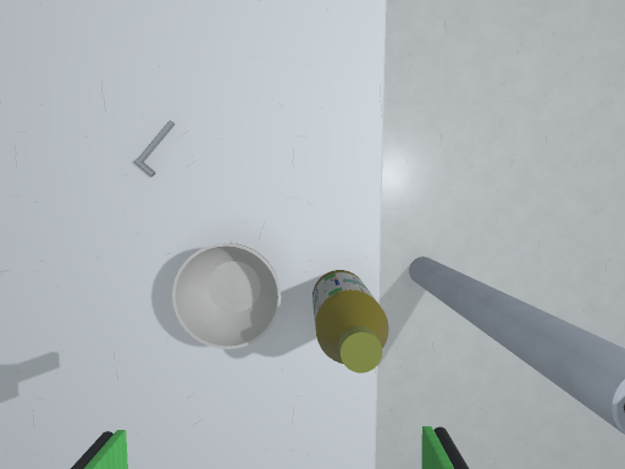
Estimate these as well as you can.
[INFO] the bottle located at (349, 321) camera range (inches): 11
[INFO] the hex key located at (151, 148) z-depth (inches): 15
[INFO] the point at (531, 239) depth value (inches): 48
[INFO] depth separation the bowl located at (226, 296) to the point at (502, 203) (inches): 31
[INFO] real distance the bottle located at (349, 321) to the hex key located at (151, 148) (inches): 11
